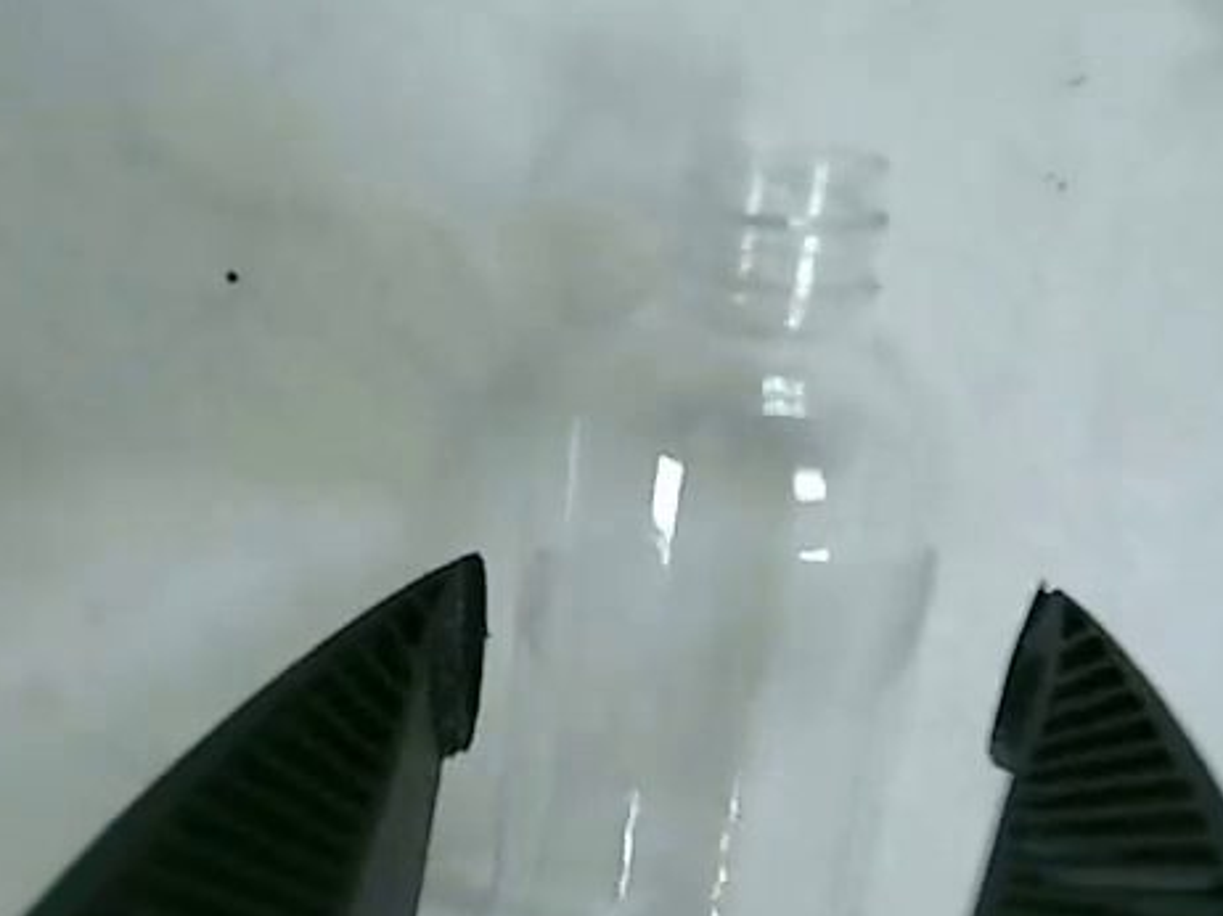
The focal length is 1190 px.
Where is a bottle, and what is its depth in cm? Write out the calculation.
Location: (734, 559)
Opposite edges: (519, 614), (906, 659)
Size in pixels = √((906 - 519)² + (659 - 614)²) = 390 px
Physical size ≈ 5.0 cm
Depth = focal length × physical size / size in pixels = 1190 × 5.0 / 390 = 15.3 cm
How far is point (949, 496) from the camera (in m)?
0.147
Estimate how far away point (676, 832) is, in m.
0.155
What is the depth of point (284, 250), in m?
0.132
